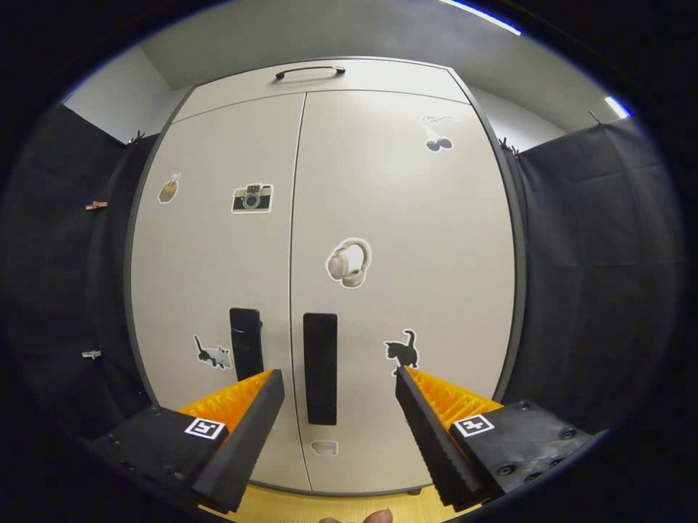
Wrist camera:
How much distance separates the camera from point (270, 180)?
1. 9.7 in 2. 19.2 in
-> 1.
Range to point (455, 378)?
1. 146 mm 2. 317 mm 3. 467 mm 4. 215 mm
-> 4.
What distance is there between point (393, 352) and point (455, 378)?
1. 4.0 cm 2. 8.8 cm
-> 2.
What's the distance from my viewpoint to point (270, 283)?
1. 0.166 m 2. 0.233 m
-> 2.
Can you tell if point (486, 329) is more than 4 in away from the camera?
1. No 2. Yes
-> 2.
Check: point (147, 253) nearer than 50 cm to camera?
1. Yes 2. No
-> 1.
